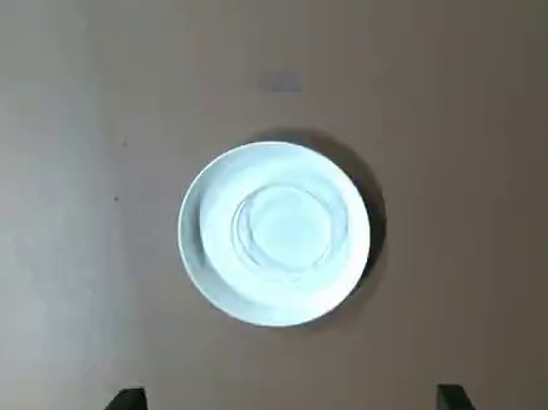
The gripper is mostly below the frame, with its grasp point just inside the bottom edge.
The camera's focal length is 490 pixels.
What's the move from fingertips to the white plate at (272, 219), per gripper axis? Roughly is fine. Answer in a sentence.
The move is 42mm left, 15mm up and 331mm forward.

